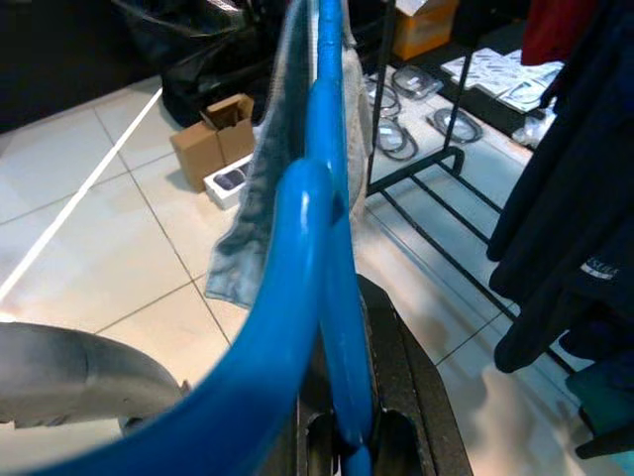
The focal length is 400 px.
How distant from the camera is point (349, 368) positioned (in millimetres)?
67

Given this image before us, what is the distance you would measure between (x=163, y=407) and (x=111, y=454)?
0.56m

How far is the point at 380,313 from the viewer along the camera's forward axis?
8.0 cm

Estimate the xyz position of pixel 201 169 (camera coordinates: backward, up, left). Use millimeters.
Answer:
(-1333, 216, 383)

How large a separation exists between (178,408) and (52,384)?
1.385 feet

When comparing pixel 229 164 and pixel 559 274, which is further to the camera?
pixel 229 164

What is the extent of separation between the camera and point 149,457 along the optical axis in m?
0.06

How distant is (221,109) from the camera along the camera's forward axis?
4.111 feet

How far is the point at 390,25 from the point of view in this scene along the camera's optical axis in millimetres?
777

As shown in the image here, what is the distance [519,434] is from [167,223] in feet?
3.73

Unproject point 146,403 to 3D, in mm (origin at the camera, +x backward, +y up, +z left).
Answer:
(-521, -221, 222)

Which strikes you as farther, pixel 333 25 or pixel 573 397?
pixel 573 397

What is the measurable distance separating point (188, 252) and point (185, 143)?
342 millimetres

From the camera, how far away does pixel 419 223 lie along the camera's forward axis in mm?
1226

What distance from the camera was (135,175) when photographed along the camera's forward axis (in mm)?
1452

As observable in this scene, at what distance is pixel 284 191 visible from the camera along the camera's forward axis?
0.221 feet
